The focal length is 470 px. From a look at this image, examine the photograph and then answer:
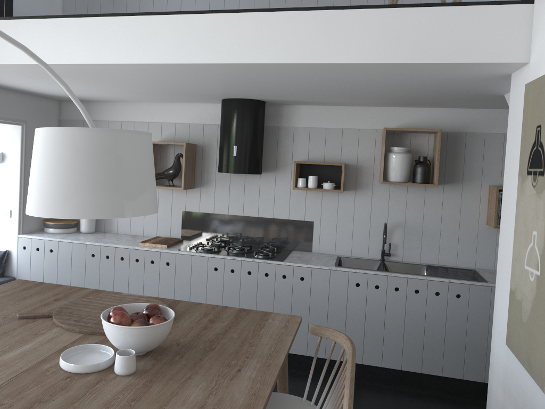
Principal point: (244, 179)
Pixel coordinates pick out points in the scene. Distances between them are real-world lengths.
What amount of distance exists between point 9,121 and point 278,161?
8.47ft

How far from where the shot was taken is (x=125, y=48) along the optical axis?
2.85 metres

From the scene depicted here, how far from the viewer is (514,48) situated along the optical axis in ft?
7.63

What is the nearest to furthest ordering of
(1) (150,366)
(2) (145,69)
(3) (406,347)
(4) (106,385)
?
1. (4) (106,385)
2. (1) (150,366)
3. (2) (145,69)
4. (3) (406,347)

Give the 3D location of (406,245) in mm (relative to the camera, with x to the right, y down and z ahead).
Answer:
(1470, 606, 4289)

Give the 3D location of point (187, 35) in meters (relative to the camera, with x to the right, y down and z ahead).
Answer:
(-0.34, -0.84, 2.75)

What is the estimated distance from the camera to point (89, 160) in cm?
149

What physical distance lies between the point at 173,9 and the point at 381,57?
4.17 ft

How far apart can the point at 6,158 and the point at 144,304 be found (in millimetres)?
3234

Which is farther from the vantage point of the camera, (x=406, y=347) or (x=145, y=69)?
(x=406, y=347)

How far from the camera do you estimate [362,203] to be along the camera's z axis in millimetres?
4377

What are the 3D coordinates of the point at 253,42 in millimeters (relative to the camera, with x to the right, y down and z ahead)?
(41, -770, 2656)

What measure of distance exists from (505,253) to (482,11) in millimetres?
1258

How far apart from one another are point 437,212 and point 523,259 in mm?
2231

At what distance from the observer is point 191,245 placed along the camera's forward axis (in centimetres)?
445

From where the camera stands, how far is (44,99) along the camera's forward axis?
492cm

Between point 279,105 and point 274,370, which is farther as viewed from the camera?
point 279,105

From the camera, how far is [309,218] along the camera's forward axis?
4.50 metres

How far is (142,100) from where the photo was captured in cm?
480

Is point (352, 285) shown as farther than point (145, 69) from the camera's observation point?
Yes

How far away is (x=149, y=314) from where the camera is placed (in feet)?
6.86

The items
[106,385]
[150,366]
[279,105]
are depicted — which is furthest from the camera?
[279,105]

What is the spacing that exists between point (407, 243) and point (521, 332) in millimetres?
2282
